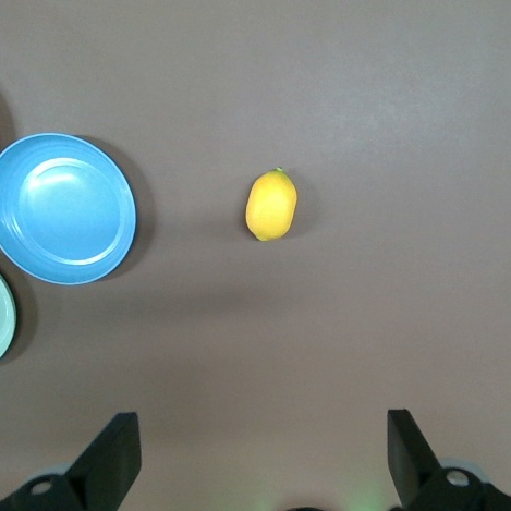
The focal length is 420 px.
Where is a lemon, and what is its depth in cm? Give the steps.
Position in the image: (271, 204)
Edge pixels: (263, 239), (279, 168)
Apparent span = √((279 - 263)² + (239 - 168)²) = 73 px
True span ≈ 9.1 cm
Distance from the camera = focal length × true span / apparent span = 420 × 9.1 / 73 = 52.4 cm
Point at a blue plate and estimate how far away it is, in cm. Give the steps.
Position in the image: (61, 215)
Edge pixels: (2, 151), (117, 265)
Apparent span = √((117 - 2)² + (265 - 151)²) = 162 px
True span ≈ 20.2 cm
Distance from the camera = focal length × true span / apparent span = 420 × 20.2 / 162 = 52.4 cm
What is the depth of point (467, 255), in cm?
58.0
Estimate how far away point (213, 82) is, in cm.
53.4
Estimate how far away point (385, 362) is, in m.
0.620
